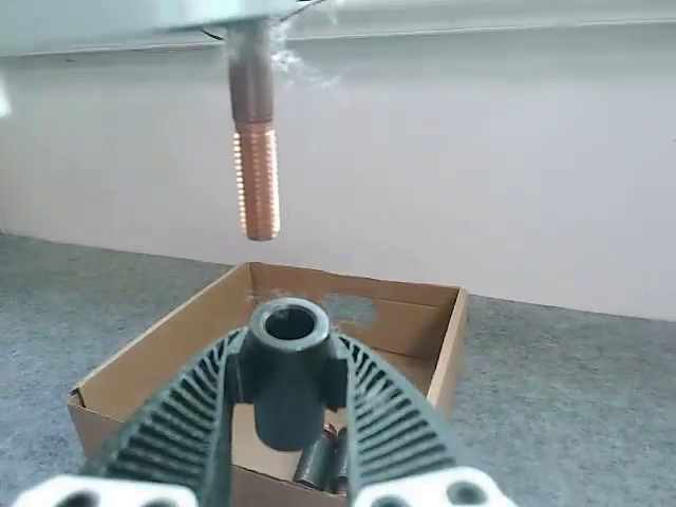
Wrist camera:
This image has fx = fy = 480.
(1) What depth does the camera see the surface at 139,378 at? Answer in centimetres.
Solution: 29.6 cm
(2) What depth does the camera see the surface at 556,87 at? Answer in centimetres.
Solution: 37.3 cm
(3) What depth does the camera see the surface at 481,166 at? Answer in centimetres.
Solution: 41.8 cm
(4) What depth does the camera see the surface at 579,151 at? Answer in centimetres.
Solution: 38.4 cm
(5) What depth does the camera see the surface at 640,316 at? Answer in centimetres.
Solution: 41.3 cm
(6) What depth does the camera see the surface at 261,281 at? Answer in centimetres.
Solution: 41.6 cm
